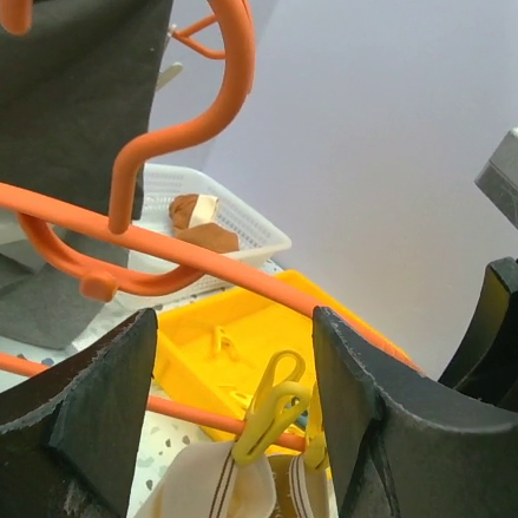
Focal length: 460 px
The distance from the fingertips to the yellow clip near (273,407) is 6.2 cm.
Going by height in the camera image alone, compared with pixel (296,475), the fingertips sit higher.
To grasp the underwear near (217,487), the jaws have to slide left.
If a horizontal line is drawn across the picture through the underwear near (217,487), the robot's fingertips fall above it.
